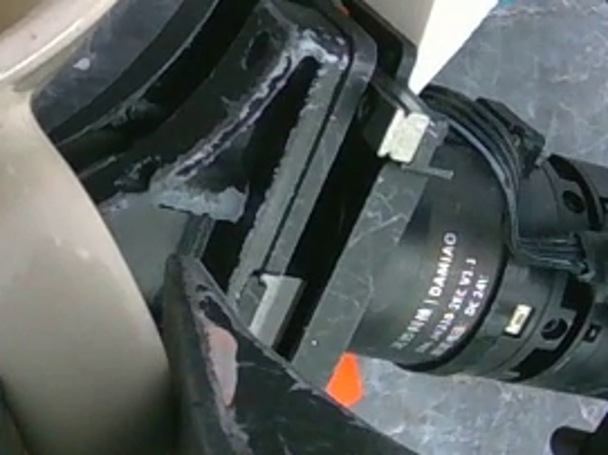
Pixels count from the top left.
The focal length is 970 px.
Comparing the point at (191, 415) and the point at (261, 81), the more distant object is the point at (261, 81).
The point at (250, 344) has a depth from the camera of 11.1 cm.
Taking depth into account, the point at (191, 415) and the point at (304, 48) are 8.3 cm apart.
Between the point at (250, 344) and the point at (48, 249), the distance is 2.5 cm.
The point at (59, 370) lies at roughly 10.8 cm from the camera.
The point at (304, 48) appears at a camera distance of 16.9 cm.
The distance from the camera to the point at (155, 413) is 11.4 cm.
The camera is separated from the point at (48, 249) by 10.7 cm.
